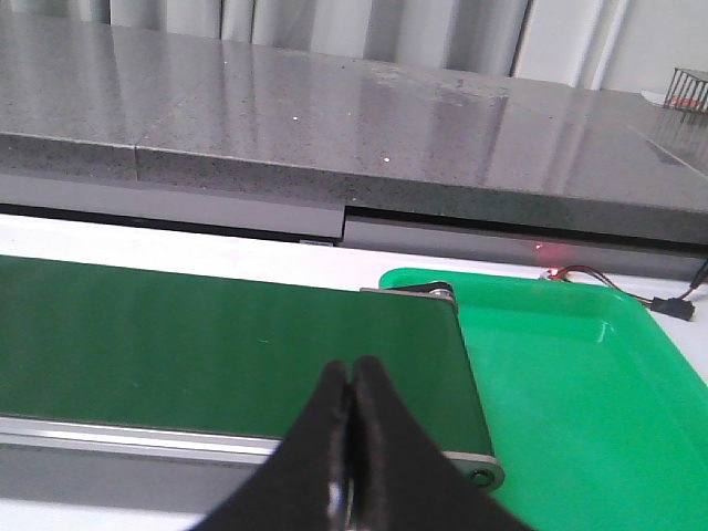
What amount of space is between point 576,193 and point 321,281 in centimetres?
29.8

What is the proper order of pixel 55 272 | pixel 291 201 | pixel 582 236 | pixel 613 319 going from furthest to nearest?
pixel 582 236 → pixel 291 201 → pixel 613 319 → pixel 55 272

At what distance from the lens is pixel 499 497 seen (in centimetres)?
36.4

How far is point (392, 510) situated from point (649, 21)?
1304 millimetres

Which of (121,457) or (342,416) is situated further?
(121,457)

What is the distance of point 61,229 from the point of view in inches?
23.31

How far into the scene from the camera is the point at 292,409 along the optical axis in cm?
31.9

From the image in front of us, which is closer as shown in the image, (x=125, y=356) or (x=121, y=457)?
(x=121, y=457)

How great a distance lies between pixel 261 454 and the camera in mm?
299

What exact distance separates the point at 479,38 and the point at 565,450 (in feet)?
3.175

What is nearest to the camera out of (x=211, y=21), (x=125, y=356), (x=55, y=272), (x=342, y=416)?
(x=342, y=416)

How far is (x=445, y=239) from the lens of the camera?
63.1 cm

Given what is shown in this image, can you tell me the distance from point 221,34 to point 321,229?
0.685 metres

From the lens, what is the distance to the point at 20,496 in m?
0.324

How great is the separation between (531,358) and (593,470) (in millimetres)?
121

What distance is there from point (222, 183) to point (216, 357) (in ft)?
0.911

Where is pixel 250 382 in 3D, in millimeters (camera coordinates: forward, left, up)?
(333, 61, -79)

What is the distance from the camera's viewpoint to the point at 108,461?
1.005ft

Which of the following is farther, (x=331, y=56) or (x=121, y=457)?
(x=331, y=56)

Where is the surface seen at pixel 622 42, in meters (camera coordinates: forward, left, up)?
(1.127, -0.558, 0.431)

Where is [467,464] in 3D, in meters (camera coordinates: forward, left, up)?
(0.302, -0.065, -0.117)

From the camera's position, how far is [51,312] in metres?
0.365

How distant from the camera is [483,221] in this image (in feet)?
2.082
